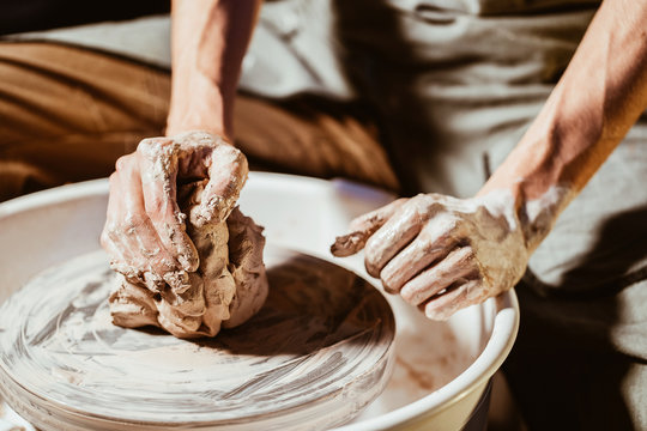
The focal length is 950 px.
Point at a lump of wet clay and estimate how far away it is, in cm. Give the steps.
Pixel: (206, 285)
Edge pixels: (126, 327), (261, 232)
Size in the image = √((261 − 126)² + (327 − 232)²) = 165 px
Physical size ≈ 15.0 cm
Distance from the camera = focal length × physical size / size in the image = 950 × 15.0 / 165 = 86.4 cm
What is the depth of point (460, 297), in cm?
88.9
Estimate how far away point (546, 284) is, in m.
1.055
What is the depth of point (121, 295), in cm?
87.0
